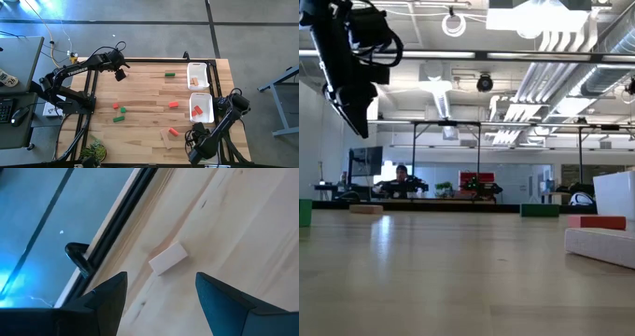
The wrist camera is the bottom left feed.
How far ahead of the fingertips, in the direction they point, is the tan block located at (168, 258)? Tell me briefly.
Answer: Roughly 13.2 cm.
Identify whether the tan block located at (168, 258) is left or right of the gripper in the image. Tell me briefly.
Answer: Easy: right.
